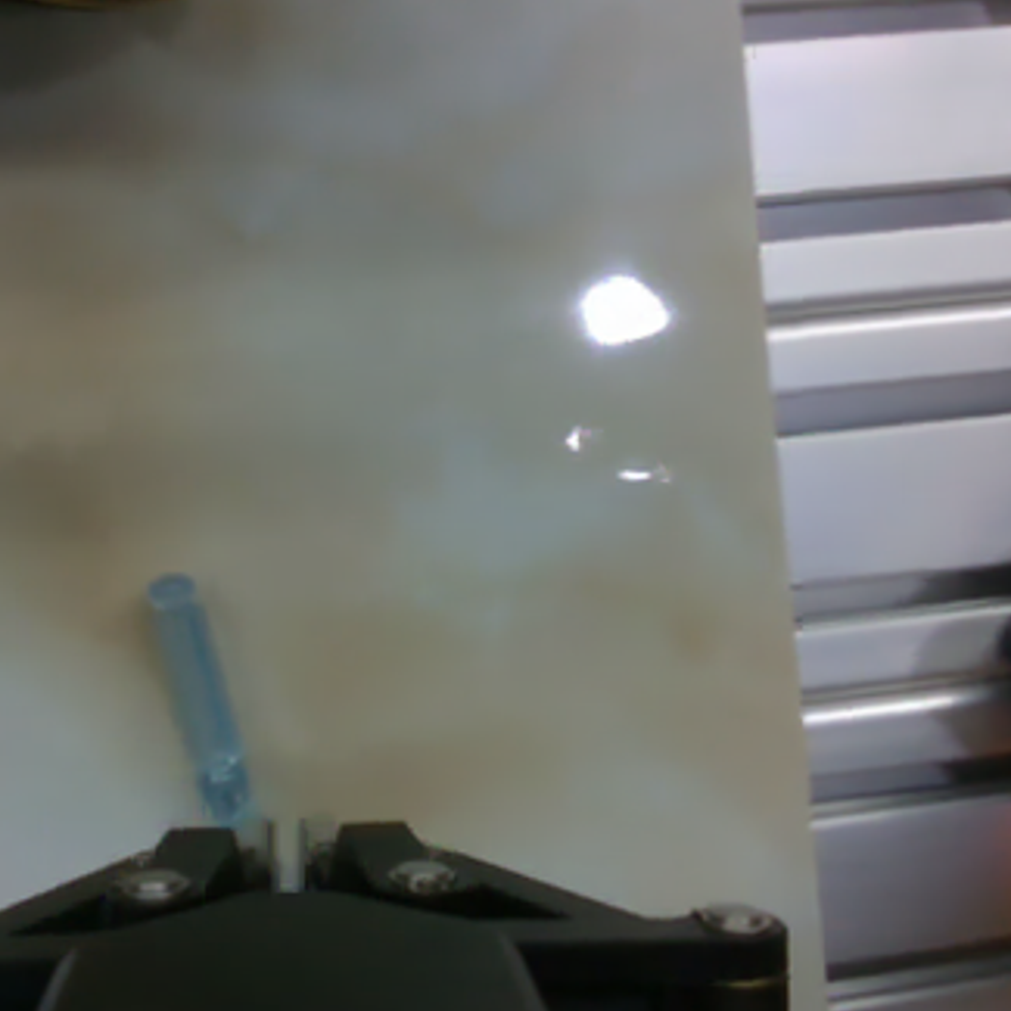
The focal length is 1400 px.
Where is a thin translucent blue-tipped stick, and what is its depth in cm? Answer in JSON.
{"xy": [203, 713], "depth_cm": 27.5}
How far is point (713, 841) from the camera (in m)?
0.292
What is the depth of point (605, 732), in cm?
28.8
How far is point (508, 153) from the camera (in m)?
0.279
